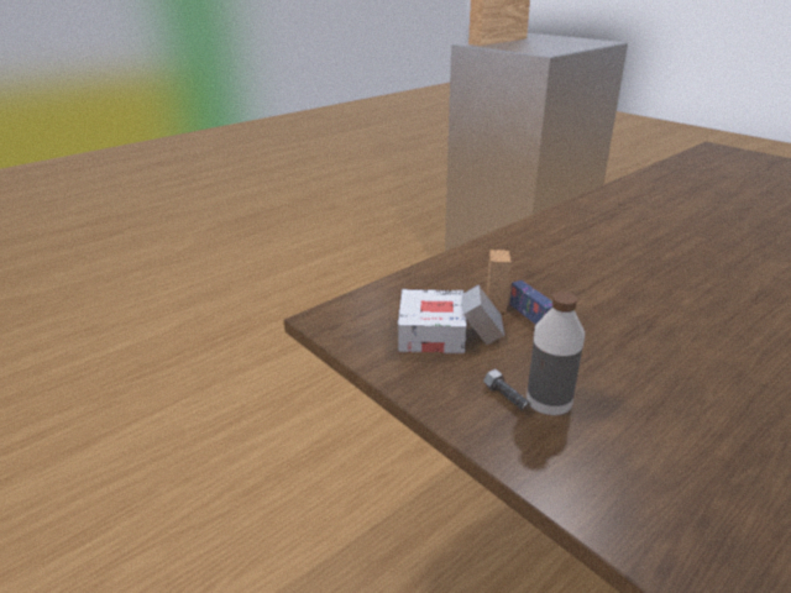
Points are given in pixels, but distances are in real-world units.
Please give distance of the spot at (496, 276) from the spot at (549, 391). About 26.8 cm
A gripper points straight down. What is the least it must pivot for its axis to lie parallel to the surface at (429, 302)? About 90°
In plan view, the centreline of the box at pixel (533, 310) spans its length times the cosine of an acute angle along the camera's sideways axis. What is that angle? About 63°
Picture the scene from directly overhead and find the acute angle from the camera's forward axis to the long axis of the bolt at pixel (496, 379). About 32°
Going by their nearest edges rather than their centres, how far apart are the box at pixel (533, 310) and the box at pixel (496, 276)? About 0.8 cm
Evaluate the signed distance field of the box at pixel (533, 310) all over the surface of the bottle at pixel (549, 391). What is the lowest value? About 14.2 cm
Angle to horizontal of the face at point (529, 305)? About 89°
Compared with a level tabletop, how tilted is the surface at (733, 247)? About 0°
